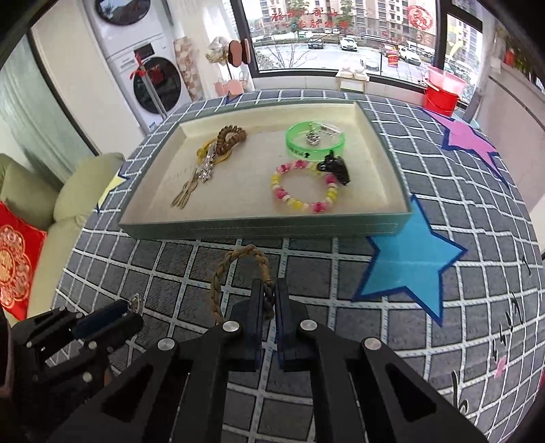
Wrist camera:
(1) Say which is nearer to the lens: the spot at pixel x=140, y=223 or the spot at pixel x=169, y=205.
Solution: spot at pixel x=140, y=223
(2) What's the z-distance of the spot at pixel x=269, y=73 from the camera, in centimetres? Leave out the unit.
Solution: 154.6
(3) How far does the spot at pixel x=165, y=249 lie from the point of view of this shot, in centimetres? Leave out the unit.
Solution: 20.1
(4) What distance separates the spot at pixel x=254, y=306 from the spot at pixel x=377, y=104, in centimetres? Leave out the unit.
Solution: 39.7
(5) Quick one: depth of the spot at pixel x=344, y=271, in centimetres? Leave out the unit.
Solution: 15.9
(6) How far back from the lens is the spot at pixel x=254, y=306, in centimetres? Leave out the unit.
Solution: 9.3
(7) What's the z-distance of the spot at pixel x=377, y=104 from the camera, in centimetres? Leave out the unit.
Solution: 29.3
